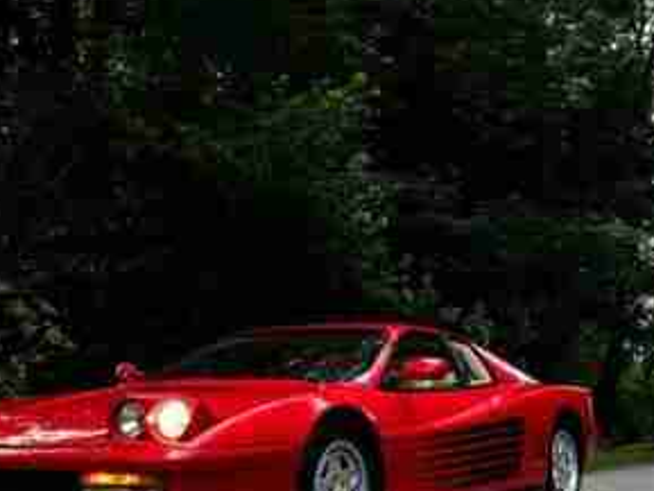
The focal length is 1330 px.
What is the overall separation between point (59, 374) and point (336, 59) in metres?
4.59

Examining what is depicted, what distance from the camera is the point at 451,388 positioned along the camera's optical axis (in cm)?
859

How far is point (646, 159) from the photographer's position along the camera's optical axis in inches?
898

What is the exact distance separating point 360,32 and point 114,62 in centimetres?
446

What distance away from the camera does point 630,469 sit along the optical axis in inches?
656

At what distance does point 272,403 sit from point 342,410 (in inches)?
20.5

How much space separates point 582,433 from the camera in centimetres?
1001

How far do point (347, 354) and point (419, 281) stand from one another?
9.36 metres

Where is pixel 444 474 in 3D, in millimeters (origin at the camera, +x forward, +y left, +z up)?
(8170, -724, -1397)

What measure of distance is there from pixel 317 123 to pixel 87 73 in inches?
104

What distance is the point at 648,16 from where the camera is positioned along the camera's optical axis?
82.9 ft

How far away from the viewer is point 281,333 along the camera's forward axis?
339 inches

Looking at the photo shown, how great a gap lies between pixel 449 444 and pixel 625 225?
12889 mm

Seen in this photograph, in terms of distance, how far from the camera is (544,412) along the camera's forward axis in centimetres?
937

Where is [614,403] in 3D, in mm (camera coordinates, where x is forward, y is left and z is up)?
(27112, -5925, -3284)

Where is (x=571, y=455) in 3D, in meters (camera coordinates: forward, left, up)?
(9.88, -1.83, -1.58)

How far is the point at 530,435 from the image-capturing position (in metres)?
9.17

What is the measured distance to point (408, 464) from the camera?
25.6 ft
